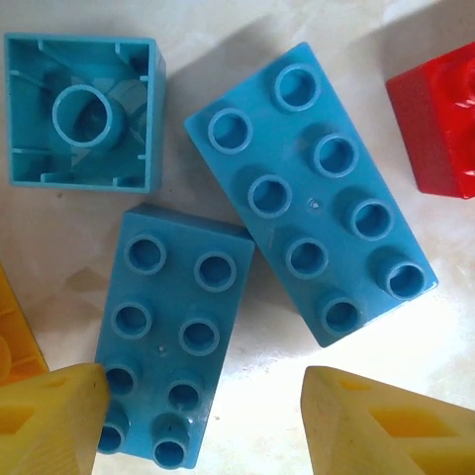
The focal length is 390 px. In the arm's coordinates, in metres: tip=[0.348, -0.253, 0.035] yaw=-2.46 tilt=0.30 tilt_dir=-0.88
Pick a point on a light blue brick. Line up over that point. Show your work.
Light blue brick: at (162, 327)
Spot straight below the gripper: (203, 380)
Error right in the picture: about -0.010 m
Error up in the picture: about 0.013 m
Picture right, in the arm's axes = (cos(yaw), sin(yaw)) = (cos(-2.46), sin(-2.46)) = (-0.777, -0.630)
Picture up, in the arm's axes = (-sin(yaw), cos(yaw)) = (0.630, -0.777)
Move = error right * picture right + error up * picture up = -0.010 * (-0.777, -0.630) + 0.013 * (0.630, -0.777) = (0.016, -0.004) m
Target = tip + move = (0.348, -0.253) + (0.016, -0.004) = (0.364, -0.257) m
Distance to move = sqrt(0.016^2 + (-0.004)^2) = 0.016 m
Lined up before moving (within 0.02 m)? 0.016 < 0.02, so yes
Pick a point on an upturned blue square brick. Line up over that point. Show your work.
Upturned blue square brick: at (83, 109)
Spot straight below the gripper: (203, 380)
Error right in the picture: about -0.030 m
Error up in the picture: about 0.065 m
Picture right, in the arm's axes = (cos(yaw), sin(yaw)) = (cos(-2.46), sin(-2.46)) = (-0.777, -0.630)
Picture up, in the arm's axes = (-sin(yaw), cos(yaw)) = (0.630, -0.777)
Move = error right * picture right + error up * picture up = -0.030 * (-0.777, -0.630) + 0.065 * (0.630, -0.777) = (0.064, -0.032) m
Target = tip + move = (0.348, -0.253) + (0.064, -0.032) = (0.412, -0.285) m
Distance to move = sqrt(0.064^2 + (-0.032)^2) = 0.072 m
Lined up before moving (within 0.02 m)? 0.072 >= 0.02, so no
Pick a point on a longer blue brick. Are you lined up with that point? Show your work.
Longer blue brick: at (311, 193)
Spot straight below the gripper: (203, 380)
Error right in the picture: about 0.024 m
Error up in the picture: about 0.045 m
Picture right, in the arm's axes = (cos(yaw), sin(yaw)) = (cos(-2.46), sin(-2.46)) = (-0.777, -0.630)
Picture up, in the arm's axes = (-sin(yaw), cos(yaw)) = (0.630, -0.777)
Move = error right * picture right + error up * picture up = 0.024 * (-0.777, -0.630) + 0.045 * (0.630, -0.777) = (0.010, -0.050) m
Target = tip + move = (0.348, -0.253) + (0.010, -0.050) = (0.358, -0.303) m
Distance to move = sqrt(0.010^2 + (-0.050)^2) = 0.051 m
Lined up (within 0.02 m)? 0.051 >= 0.02, so no
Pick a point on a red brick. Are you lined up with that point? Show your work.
Red brick: at (469, 114)
Spot straight below the gripper: (203, 380)
Error right in the picture: about 0.057 m
Error up in the picture: about 0.062 m
Picture right, in the arm's axes = (cos(yaw), sin(yaw)) = (cos(-2.46), sin(-2.46)) = (-0.777, -0.630)
Picture up, in the arm's axes = (-sin(yaw), cos(yaw)) = (0.630, -0.777)
Move = error right * picture right + error up * picture up = 0.057 * (-0.777, -0.630) + 0.062 * (0.630, -0.777) = (-0.005, -0.084) m
Target = tip + move = (0.348, -0.253) + (-0.005, -0.084) = (0.343, -0.337) m
Distance to move = sqrt((-0.005)^2 + (-0.084)^2) = 0.084 m
Lined up (within 0.02 m)? 0.084 >= 0.02, so no
